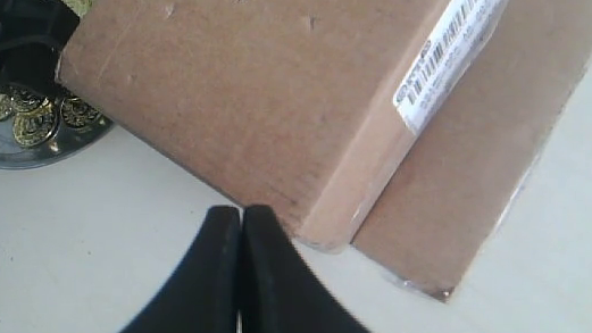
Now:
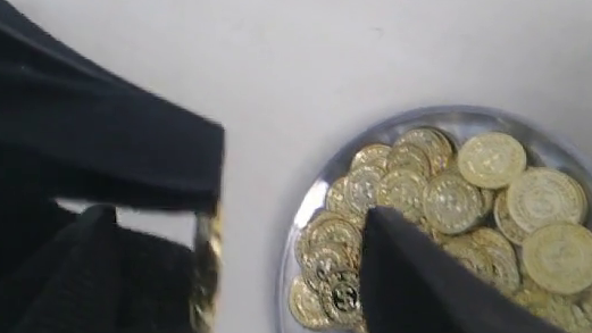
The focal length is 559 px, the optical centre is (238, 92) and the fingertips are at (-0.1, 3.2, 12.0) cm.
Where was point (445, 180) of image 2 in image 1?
out of view
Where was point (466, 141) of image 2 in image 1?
out of view
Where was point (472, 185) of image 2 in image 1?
out of view
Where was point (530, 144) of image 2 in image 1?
out of view
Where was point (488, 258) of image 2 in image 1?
[88, 2]
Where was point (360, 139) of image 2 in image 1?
out of view
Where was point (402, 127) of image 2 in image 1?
out of view
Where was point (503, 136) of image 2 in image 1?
out of view
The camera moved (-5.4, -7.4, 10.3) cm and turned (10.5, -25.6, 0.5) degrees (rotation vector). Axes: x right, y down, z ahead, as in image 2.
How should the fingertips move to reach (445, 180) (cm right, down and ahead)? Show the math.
Match in image 1: out of view, so can't triangulate
Depth by eye ≈ 31.9 cm
Right of the camera = (x - centre x) × depth / focal length = (445 - 238) × 31.9 / 559 = 11.8 cm
Down from the camera = (y - centre y) × depth / focal length = (180 - 92) × 31.9 / 559 = 5.0 cm
Offset = (right, down, depth) - fingertips = (11.8, 5.0, 31.9) - (-0.1, 3.2, 12.0) = (11.9, 1.8, 19.9) cm
Is that point where the fingertips would close? no
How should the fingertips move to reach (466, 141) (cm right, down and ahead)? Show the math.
Match in image 1: out of view, so can't triangulate
Depth by eye ≈ 32.2 cm
Right of the camera = (x - centre x) × depth / focal length = (466 - 238) × 32.2 / 559 = 13.1 cm
Down from the camera = (y - centre y) × depth / focal length = (141 - 92) × 32.2 / 559 = 2.8 cm
Offset = (right, down, depth) - fingertips = (13.1, 2.8, 32.2) - (-0.1, 3.2, 12.0) = (13.2, -0.4, 20.2) cm
Is that point where the fingertips would close? no
